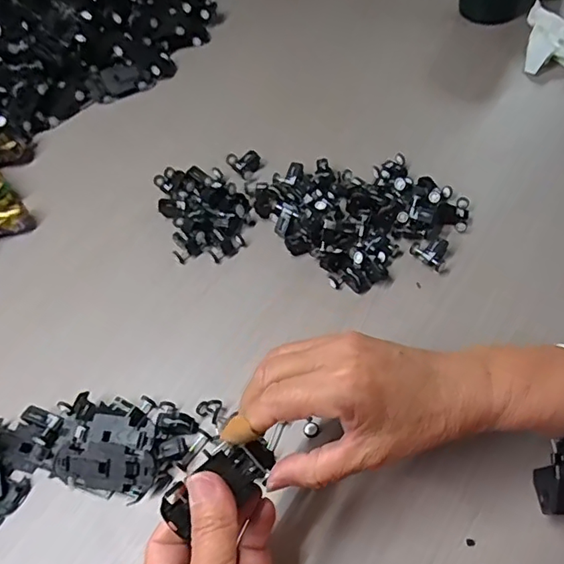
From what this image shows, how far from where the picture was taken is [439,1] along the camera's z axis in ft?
2.262

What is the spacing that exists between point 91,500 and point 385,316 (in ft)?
0.820

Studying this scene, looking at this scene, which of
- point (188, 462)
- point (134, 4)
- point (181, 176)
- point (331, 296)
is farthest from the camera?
point (134, 4)

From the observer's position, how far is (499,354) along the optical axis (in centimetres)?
28.2

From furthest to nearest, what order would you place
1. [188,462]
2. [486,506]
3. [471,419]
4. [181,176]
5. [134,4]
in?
[134,4], [181,176], [188,462], [486,506], [471,419]

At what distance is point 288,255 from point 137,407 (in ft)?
0.573

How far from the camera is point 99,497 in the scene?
34.0 centimetres

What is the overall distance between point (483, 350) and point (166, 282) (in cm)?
27.2

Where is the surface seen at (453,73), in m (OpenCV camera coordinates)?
(0.198, -0.228, 0.618)

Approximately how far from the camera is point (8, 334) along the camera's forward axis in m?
0.449

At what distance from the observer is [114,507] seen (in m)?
0.334

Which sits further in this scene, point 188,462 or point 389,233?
point 389,233

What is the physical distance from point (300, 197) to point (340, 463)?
0.917 feet

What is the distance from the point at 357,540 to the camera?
0.965 ft

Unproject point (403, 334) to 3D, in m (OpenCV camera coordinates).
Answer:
(0.100, 0.045, 0.409)

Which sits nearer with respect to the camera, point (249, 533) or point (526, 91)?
point (249, 533)

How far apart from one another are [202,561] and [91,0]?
0.618 m

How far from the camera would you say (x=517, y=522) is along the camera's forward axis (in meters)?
0.283

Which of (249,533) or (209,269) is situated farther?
(209,269)

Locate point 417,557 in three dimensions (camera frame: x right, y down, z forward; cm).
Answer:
(8.3, 16.9, 28.2)

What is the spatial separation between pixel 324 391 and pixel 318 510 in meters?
0.109

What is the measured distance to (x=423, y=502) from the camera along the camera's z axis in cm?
30.0

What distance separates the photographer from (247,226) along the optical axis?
18.96 inches
